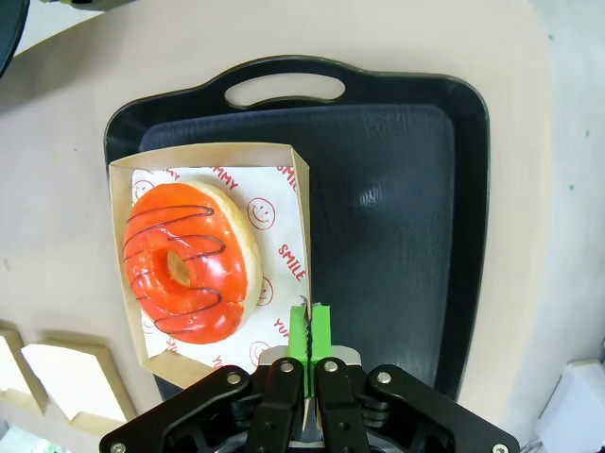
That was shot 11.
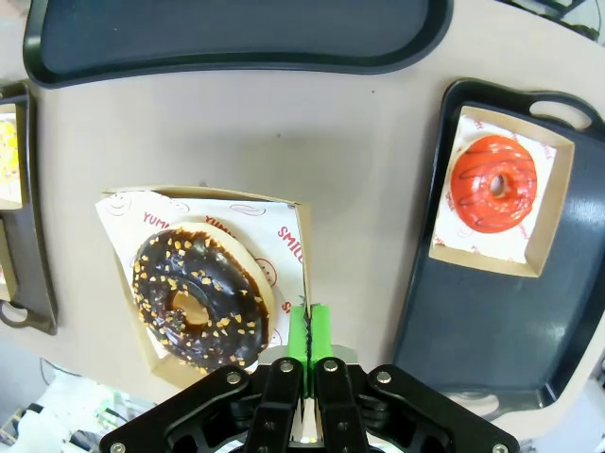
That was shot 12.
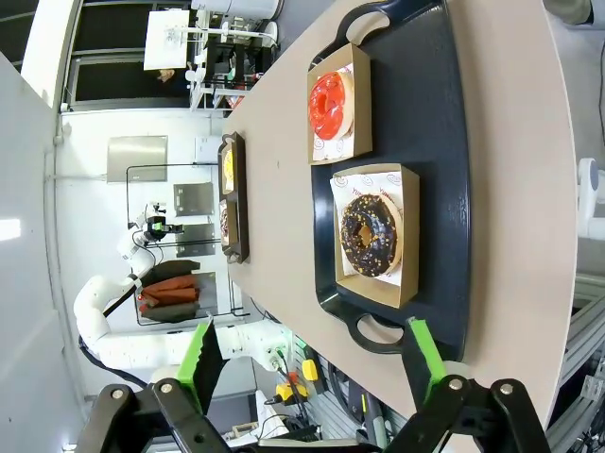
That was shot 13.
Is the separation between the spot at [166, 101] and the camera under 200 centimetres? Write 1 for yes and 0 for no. 0
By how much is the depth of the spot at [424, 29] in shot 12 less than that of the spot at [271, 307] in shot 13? 55.3 centimetres
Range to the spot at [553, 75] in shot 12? 26.9 centimetres
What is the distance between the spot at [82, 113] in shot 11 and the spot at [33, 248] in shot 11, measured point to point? 16.6 centimetres
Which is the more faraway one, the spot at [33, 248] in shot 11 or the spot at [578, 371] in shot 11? the spot at [578, 371] in shot 11
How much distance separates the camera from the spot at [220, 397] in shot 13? 451.1 centimetres
